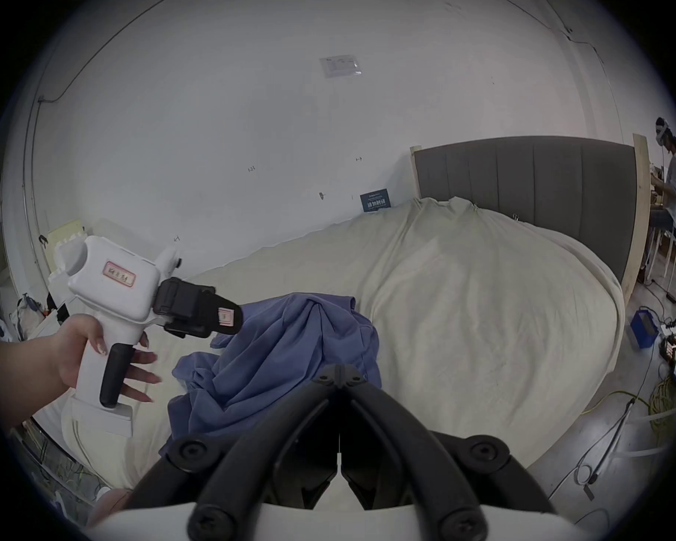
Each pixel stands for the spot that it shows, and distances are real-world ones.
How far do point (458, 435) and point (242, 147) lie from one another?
139.4 centimetres

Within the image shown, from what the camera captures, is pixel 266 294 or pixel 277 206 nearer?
pixel 266 294

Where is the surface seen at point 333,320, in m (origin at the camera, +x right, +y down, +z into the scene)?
(-0.007, 0.070, 0.289)

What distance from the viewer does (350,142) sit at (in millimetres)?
1082

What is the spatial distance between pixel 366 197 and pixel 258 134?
74.1 centimetres

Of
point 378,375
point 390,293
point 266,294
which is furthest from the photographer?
point 266,294

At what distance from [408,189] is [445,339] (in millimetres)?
1167

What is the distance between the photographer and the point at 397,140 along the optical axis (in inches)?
43.59

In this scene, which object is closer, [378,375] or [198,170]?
[378,375]

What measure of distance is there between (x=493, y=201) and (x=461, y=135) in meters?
0.957

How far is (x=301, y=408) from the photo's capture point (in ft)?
0.219

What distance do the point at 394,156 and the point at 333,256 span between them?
0.871 metres

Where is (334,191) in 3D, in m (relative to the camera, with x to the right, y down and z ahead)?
(-0.019, -0.465, 1.179)

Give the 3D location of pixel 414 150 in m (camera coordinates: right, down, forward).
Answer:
(0.450, -0.715, 1.074)

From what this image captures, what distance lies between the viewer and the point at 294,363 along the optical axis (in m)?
0.246

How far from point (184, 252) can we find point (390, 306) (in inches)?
53.31

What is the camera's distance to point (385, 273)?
1.631 ft

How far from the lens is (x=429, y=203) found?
90.3cm

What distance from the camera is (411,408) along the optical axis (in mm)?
219

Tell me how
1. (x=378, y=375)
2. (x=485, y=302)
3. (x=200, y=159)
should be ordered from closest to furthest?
(x=378, y=375) → (x=485, y=302) → (x=200, y=159)

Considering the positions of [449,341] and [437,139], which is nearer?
[449,341]

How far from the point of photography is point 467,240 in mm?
522

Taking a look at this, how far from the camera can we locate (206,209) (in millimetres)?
1081
